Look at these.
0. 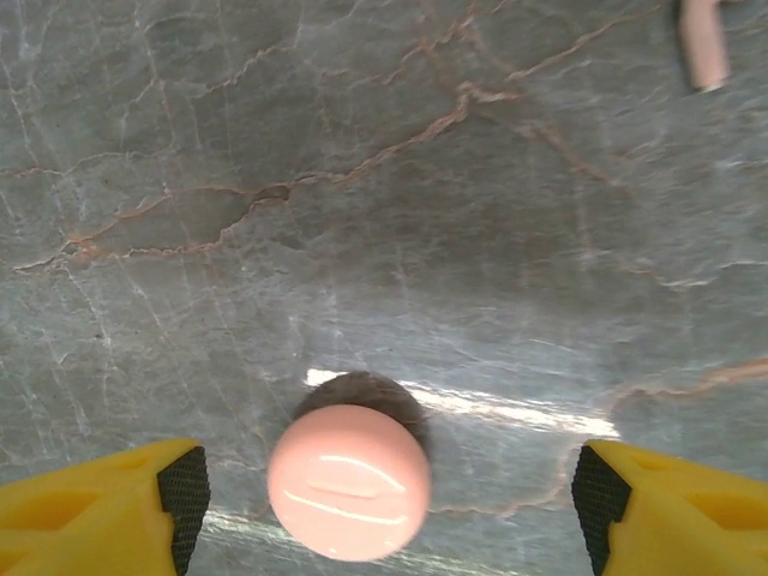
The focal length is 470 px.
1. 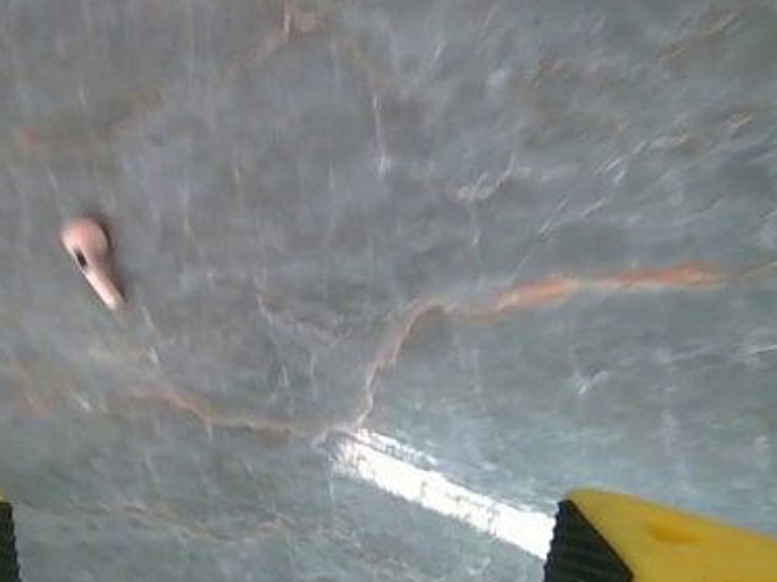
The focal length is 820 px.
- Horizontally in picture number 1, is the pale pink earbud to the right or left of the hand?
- left
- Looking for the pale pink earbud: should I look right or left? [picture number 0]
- right
